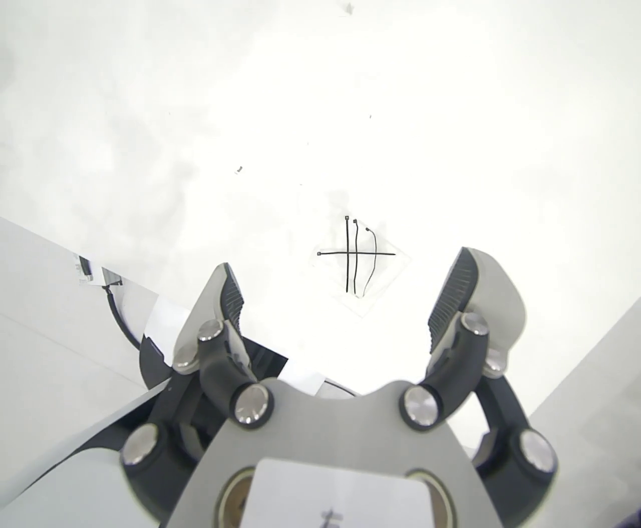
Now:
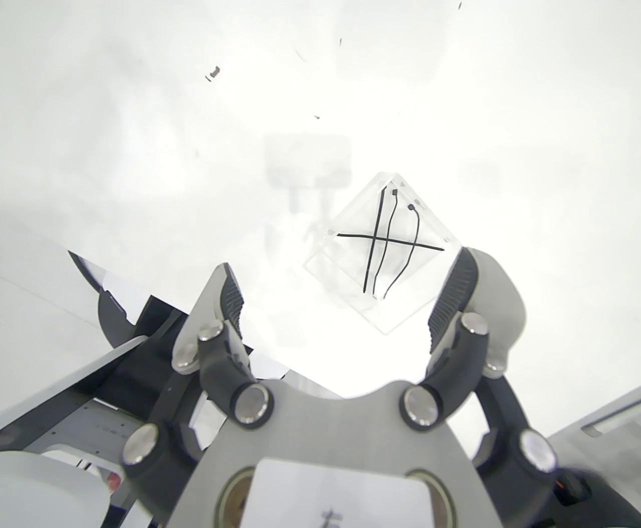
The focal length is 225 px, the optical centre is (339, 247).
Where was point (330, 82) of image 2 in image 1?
[304, 165]
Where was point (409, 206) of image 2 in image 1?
[366, 228]
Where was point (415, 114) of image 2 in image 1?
[357, 174]
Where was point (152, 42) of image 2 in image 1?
[204, 160]
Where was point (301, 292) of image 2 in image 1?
[304, 299]
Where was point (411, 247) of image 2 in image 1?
[374, 256]
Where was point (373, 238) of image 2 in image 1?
[347, 253]
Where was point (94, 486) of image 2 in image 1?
hidden
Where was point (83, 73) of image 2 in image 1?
[165, 180]
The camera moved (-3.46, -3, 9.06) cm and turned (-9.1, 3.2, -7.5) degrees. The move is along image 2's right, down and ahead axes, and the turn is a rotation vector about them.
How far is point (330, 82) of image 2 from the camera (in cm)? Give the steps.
Match in image 1: (304, 165)
Lens distortion: small
Corrected for the turn = (304, 165) rotated by (9.1, -3.2, 7.5) degrees = (302, 115)
Disparity in y = 115 - 82 = 33 px
Pixels from centre = 115 - 247 = -132 px
Depth = (focal length · move down - pixels from centre · move ahead) / disparity = (225 · (-3) - (-132) · 9.06) / 33 = (-675 - (-1195.92)) / 33 = 520.92 / 33 = 15.8 cm
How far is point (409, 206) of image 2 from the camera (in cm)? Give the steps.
Match in image 1: (366, 228)
Lens distortion: small
Corrected for the turn = (366, 228) rotated by (9.1, -3.2, 7.5) degrees = (359, 194)
Disparity in x = 359 - 409 = -50 px
Pixels from centre = 359 - 339 = 20 px
Depth = (focal length · move right - pixels from centre · move ahead) / disparity = (225 · (-3.46) - 20 · 9.06) / (-50) = (-778.5 - 181.2) / (-50) = -959.7 / (-50) = 19.2 cm
